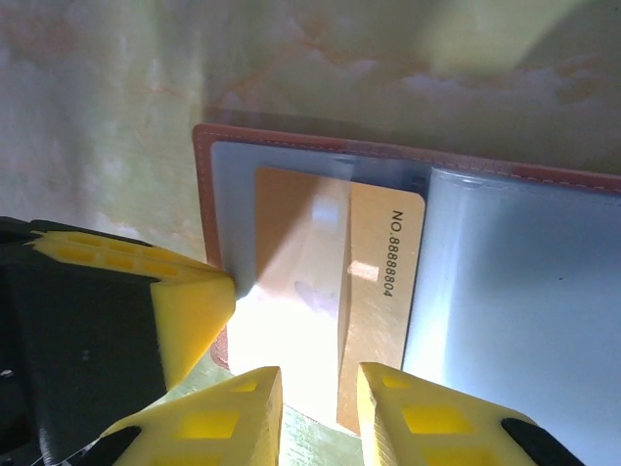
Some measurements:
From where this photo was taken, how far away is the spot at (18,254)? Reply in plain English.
0.098 m, roughly.
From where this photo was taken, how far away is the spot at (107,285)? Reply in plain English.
0.101 m, roughly.
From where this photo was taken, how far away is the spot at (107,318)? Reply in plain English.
0.102 m, roughly.
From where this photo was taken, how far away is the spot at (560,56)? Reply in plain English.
0.080 m, roughly.
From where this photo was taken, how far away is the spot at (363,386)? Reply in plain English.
0.084 m, roughly.
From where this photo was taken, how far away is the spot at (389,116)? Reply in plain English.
0.103 m, roughly.
